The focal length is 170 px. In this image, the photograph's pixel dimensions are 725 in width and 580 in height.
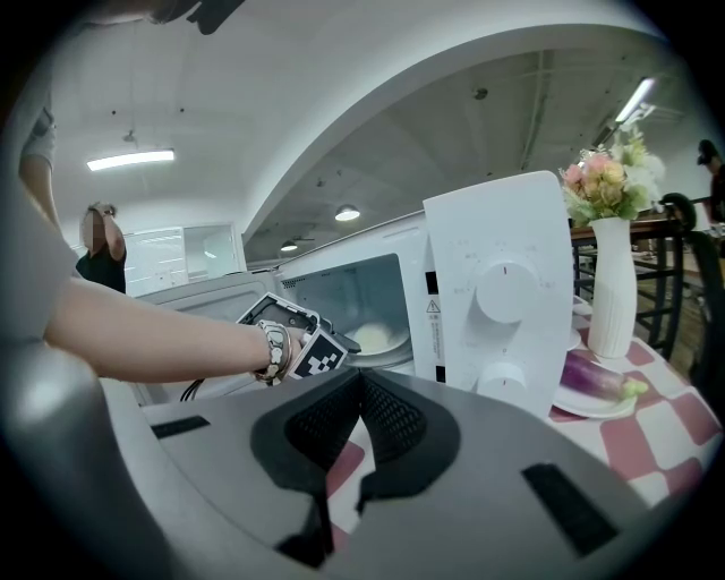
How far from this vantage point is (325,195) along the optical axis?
3.878m

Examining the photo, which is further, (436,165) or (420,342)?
(436,165)

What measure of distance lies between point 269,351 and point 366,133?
3.258 meters

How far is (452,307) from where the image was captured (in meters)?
0.120

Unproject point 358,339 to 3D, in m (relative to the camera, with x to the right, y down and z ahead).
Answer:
(-0.015, 0.110, 0.350)

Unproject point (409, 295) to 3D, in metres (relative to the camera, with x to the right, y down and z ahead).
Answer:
(0.046, 0.008, 0.175)

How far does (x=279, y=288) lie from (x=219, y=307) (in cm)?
12.6

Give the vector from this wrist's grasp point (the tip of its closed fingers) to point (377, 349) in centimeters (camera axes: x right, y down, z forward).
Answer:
(2.9, 6.4, 20.0)

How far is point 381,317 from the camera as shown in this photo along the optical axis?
52.0cm

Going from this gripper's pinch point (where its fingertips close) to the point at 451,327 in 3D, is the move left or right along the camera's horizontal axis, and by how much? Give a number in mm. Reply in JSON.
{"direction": "right", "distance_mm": 74}

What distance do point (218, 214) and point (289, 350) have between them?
3.717 m

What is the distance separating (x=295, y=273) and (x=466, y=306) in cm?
28.2

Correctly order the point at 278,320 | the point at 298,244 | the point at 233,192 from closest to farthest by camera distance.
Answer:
the point at 278,320 → the point at 233,192 → the point at 298,244

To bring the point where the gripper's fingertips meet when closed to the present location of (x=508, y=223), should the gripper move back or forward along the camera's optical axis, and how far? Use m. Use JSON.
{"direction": "back", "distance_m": 0.020}

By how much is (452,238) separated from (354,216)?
3.534 meters

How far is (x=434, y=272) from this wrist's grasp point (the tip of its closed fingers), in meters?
0.109

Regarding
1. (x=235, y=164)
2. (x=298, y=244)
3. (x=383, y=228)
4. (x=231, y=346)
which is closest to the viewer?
(x=231, y=346)

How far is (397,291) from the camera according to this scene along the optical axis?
47.1 centimetres

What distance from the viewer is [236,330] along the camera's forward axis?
0.136 metres

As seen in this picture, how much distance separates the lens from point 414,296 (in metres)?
0.172

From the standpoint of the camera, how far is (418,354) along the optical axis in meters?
0.182

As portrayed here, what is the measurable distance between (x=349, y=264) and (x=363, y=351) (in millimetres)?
175

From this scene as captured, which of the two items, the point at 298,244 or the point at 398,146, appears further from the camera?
the point at 298,244

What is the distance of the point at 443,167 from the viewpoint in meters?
3.225

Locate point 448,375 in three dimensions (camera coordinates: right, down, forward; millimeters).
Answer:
(73, 79, 133)

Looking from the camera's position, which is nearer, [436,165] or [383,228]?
[383,228]

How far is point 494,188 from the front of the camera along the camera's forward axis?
8.6 centimetres
